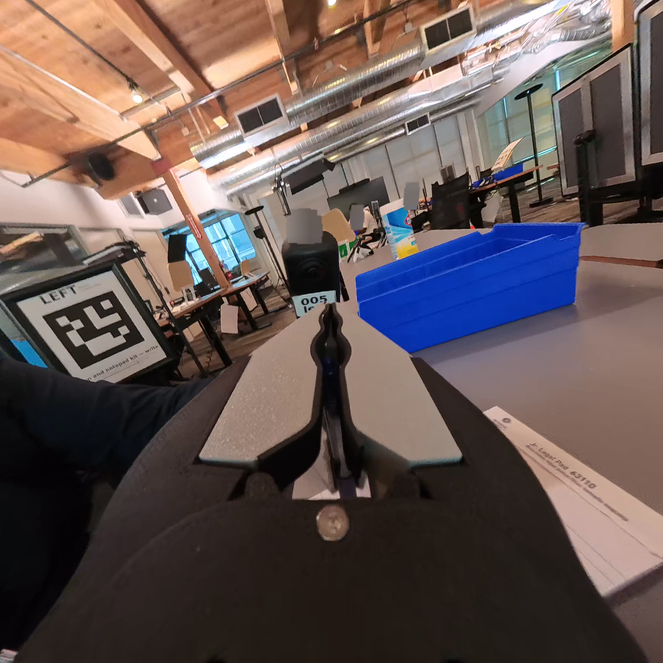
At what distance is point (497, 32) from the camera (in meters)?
3.805

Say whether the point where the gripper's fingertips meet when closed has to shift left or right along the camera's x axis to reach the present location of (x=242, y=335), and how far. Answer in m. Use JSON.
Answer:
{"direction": "left", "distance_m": 1.434}

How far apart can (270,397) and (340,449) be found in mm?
78

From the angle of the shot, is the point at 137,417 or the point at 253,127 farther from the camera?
the point at 253,127

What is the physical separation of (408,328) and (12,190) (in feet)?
16.972

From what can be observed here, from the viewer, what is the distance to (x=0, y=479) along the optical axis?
287mm

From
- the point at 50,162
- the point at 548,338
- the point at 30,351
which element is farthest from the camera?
the point at 50,162

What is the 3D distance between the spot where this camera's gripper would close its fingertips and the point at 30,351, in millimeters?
1513

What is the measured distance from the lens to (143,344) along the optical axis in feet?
2.501

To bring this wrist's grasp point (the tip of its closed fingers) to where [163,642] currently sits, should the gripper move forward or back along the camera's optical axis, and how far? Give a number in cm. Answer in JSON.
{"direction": "back", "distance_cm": 11.5}

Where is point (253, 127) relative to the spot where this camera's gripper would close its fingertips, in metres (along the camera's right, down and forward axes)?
(-1.088, -2.839, 3.734)

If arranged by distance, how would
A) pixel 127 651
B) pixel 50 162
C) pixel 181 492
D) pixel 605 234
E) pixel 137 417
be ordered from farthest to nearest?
pixel 50 162 → pixel 605 234 → pixel 137 417 → pixel 181 492 → pixel 127 651

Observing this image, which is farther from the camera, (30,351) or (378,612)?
(30,351)

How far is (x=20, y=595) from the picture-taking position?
0.255 meters

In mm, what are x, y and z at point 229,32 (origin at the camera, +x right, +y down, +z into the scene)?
(-1158, -3386, 3155)

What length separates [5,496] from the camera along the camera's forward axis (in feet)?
0.927

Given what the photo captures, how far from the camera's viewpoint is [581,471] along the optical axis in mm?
181

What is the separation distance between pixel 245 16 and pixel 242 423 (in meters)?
4.659

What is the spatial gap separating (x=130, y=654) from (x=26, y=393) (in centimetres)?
45.8

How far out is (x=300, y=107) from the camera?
12.923 ft

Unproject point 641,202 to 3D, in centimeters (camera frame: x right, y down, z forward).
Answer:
(227.7, -95.1, 204.6)

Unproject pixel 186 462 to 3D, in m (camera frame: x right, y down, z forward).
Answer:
(-0.033, 0.030, 0.063)

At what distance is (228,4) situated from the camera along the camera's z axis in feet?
9.291

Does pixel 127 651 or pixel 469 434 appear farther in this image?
pixel 469 434

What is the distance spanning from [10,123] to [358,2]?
4329mm

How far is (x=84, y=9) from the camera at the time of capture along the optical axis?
238.0 centimetres

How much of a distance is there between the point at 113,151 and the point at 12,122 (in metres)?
1.175
